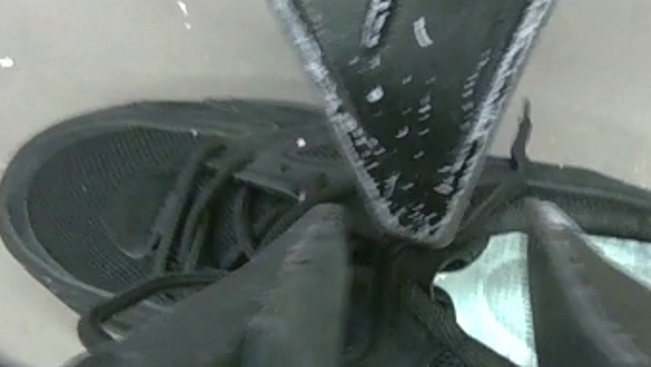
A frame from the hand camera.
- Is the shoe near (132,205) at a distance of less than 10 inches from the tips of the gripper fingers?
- yep
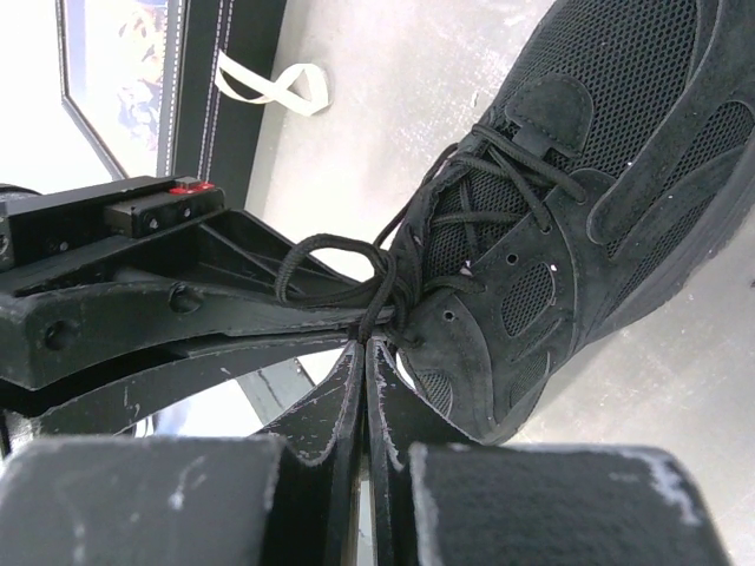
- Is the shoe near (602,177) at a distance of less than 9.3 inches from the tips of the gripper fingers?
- yep
